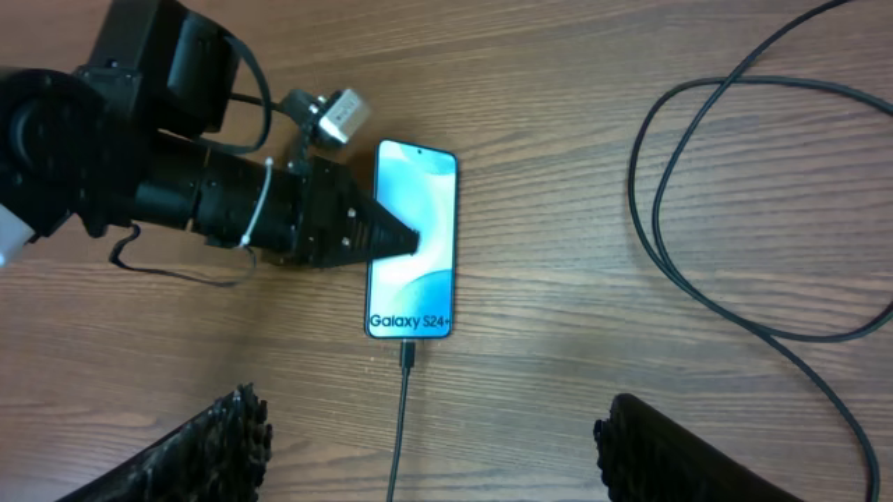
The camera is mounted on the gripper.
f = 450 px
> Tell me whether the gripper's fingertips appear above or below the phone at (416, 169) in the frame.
below
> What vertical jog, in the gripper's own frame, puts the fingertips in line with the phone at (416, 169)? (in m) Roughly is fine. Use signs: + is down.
0.03
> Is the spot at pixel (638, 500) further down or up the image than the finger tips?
down
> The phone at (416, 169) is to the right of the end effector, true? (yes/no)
no
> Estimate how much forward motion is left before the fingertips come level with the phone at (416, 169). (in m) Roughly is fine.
0.32
